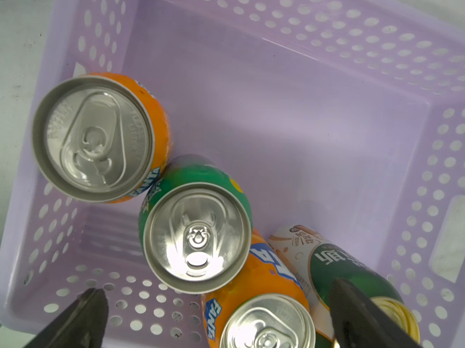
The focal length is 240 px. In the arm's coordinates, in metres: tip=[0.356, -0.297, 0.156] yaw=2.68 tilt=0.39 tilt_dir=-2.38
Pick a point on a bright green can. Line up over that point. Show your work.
Bright green can: at (196, 222)
Going straight down, the gripper lands at: (198, 264)
Offset right in the image ≈ 0.000 m
Offset up in the image ≈ 0.021 m
Image right, in the arm's axes = (cos(yaw), sin(yaw)) = (cos(2.68), sin(2.68)) = (-0.895, 0.445)
Image up, in the arm's axes = (-sin(yaw), cos(yaw)) = (-0.445, -0.895)
Move = offset right × image right + offset up × image up = 0.000 × (-0.895, 0.445) + 0.021 × (-0.445, -0.895) = (-0.009, -0.019) m
Target = tip + move = (0.356, -0.297) + (-0.009, -0.019) = (0.347, -0.316) m
Distance to move = √((-0.009)² + (-0.019)²) = 0.021 m
Lined up already (within 0.02 m)? 0.021 ≥ 0.02, so no
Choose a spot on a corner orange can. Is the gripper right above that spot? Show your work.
Corner orange can: at (100, 125)
Going straight down, the gripper lands at: (198, 264)
Offset right in the image ≈ -0.045 m
Offset up in the image ≈ 0.066 m
Image right, in the arm's axes = (cos(yaw), sin(yaw)) = (cos(2.68), sin(2.68)) = (-0.895, 0.445)
Image up, in the arm's axes = (-sin(yaw), cos(yaw)) = (-0.445, -0.895)
Move = offset right × image right + offset up × image up = -0.045 × (-0.895, 0.445) + 0.066 × (-0.445, -0.895) = (0.011, -0.079) m
Target = tip + move = (0.356, -0.297) + (0.011, -0.079) = (0.367, -0.376) m
Distance to move = √(0.011² + (-0.079)²) = 0.080 m
Lined up (within 0.02 m)? 0.080 ≥ 0.02, so no
